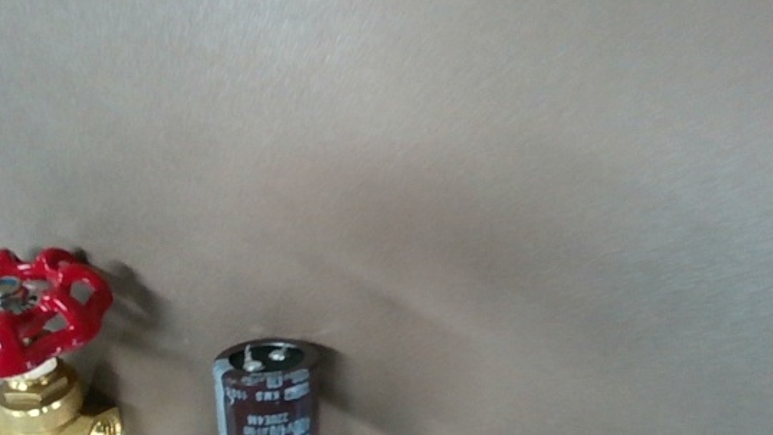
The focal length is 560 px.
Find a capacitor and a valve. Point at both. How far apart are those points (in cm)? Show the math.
Capacitor: at (270, 428), depth: about 15.1 cm
Valve: at (16, 368), depth: about 13.7 cm
Difference across the image: about 6.4 cm
Depth difference = 15.1 - 13.7 = 1.4 cm
Total distance = sqrt(difference across the image^2 + depth difference^2) = sqrt(6.4^2 + 1.4^2) = 6.6 cm
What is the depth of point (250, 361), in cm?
15.9
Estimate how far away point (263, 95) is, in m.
0.15
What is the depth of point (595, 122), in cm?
14.3
